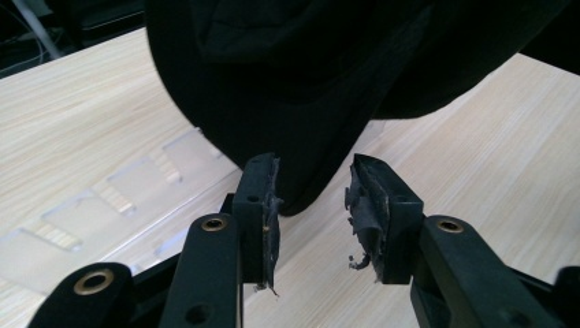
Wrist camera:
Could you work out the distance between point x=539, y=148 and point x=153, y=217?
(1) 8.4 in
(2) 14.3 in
(2)
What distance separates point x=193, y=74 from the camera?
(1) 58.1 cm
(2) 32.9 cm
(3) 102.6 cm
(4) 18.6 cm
(4)
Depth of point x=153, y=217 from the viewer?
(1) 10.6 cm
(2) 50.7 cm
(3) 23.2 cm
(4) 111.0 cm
(3)
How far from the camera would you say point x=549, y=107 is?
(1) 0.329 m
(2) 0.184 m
(1)
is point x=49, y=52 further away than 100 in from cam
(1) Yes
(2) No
(2)
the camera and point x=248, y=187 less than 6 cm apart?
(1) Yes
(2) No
(2)
